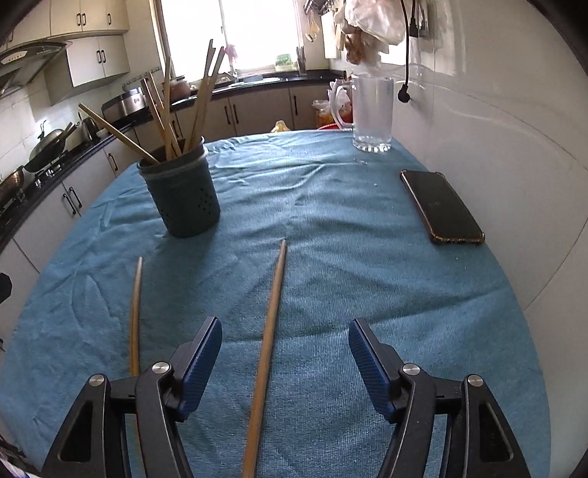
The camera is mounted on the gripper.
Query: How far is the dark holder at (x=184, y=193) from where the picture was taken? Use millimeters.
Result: Approximately 230 mm.
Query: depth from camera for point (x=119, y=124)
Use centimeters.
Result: The camera is 119.7 cm from point (x=119, y=124).
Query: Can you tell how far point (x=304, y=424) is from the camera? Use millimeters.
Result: I'd say 116 mm.
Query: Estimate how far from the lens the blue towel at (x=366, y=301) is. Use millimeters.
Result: It's about 185 mm away.
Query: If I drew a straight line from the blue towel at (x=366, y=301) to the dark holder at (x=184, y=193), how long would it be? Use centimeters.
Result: That's roughly 20.7 cm.
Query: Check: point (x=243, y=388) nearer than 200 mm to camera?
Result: yes
